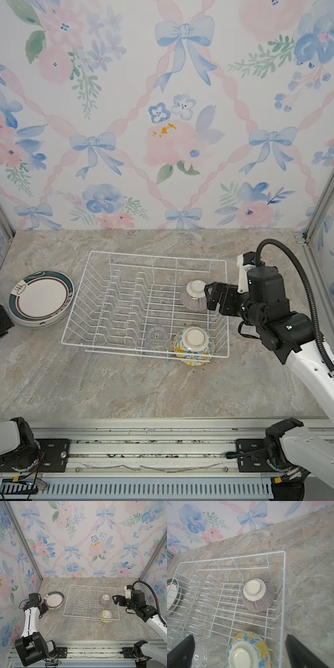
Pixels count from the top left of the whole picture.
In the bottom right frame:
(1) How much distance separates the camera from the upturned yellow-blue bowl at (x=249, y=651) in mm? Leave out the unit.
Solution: 231
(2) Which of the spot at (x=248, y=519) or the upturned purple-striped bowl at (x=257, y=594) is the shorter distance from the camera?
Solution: upturned purple-striped bowl at (x=257, y=594)
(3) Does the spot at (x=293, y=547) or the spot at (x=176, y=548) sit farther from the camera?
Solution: spot at (x=176, y=548)
